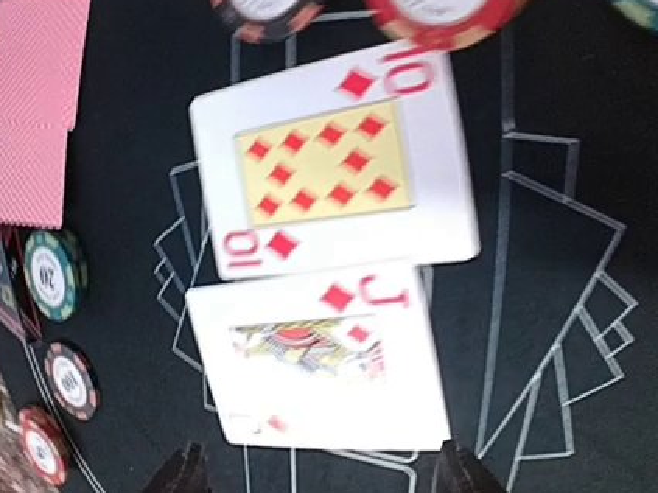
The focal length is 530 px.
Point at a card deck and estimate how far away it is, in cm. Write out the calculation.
Pixel: (332, 160)
Edge pixels: (316, 63), (350, 264)
Size in the image = sqrt((350 - 316)^2 + (264 - 63)^2) = 204 px
Physical size: about 6.1 cm
Distance from the camera = focal length * physical size / size in the image = 530 * 6.1 / 204 = 15.8 cm
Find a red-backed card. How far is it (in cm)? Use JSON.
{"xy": [35, 47], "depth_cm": 21.5}
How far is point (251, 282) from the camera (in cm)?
17.6
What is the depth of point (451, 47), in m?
0.125
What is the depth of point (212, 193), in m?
0.179
